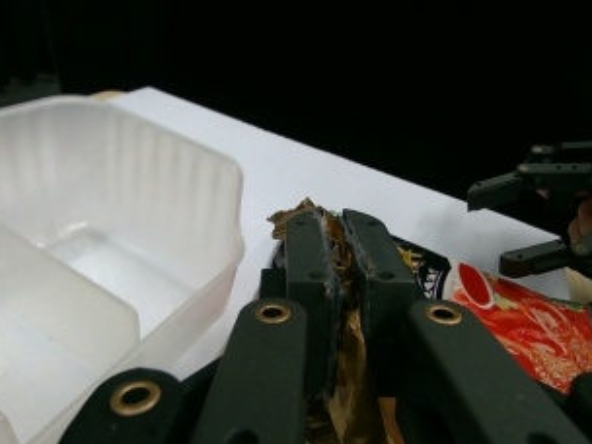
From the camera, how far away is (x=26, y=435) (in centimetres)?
18.3

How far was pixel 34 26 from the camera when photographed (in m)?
1.884

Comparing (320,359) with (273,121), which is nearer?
(320,359)

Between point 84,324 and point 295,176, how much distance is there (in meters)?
0.263

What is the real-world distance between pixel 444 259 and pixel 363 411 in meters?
0.250

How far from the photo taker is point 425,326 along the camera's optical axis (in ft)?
0.227

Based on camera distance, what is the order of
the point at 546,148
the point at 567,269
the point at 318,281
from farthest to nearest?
the point at 567,269
the point at 546,148
the point at 318,281

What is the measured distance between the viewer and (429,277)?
0.951 feet

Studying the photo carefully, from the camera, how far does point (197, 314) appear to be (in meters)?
0.210

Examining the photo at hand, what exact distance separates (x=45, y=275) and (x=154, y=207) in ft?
0.291

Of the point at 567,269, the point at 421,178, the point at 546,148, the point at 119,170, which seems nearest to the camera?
the point at 119,170

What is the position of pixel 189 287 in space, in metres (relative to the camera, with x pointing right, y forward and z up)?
(-0.069, 0.275, -0.042)

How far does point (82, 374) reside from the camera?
20.9 cm

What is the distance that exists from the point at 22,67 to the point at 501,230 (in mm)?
2229

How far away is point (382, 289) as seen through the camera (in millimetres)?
79

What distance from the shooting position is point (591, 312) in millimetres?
285

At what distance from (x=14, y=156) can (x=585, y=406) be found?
0.893 feet

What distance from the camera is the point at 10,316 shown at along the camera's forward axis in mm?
226

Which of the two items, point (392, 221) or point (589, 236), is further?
point (392, 221)

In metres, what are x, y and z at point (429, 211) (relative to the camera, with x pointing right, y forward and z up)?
(0.132, 0.417, 0.011)

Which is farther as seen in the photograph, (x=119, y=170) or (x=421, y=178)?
(x=421, y=178)

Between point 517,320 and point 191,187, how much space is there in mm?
213

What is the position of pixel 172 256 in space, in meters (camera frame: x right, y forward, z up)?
(-0.082, 0.281, -0.023)
